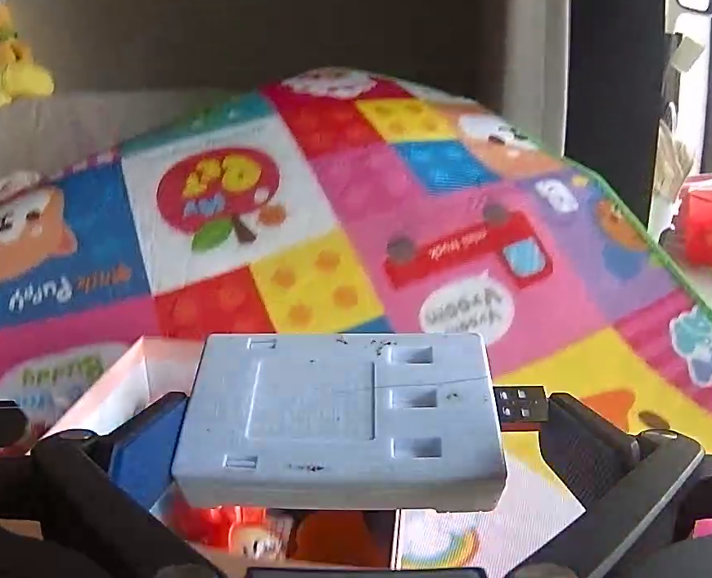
Say the depth of the point at (597,109). No need to be exact.
105 cm
What is the true 3D distance from the point at (705,137) to the point at (192,79)? No need to be exact.
322 cm
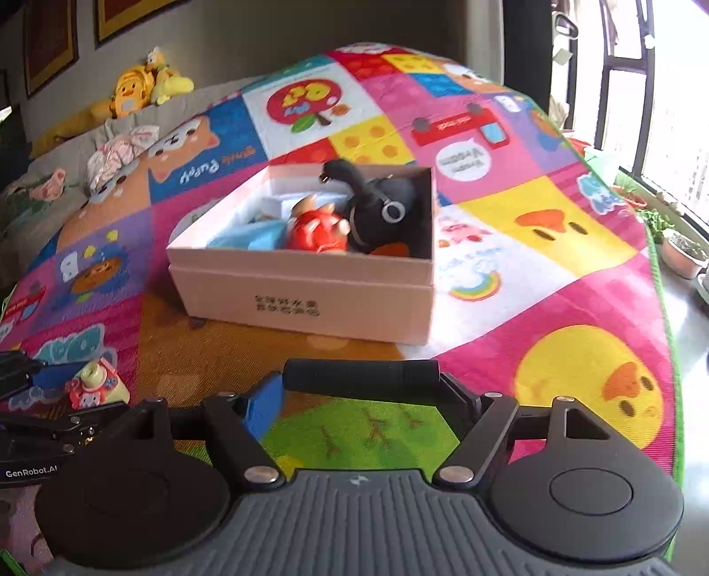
Say the depth of the point at (309,329). No need to be exact.
24 cm
What is the true 3D distance from the point at (282,293) to the point at (173,92)? No need to be exact.
138 cm
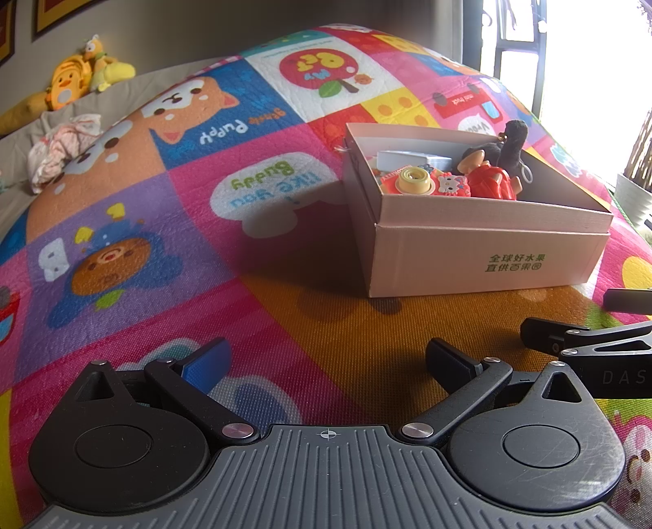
Say the depth of the point at (235,161). No need to be exact.
33 cm
What is the true 3D distance from the point at (258,392) to the point at (293,237)? No need to be exact.
14 cm
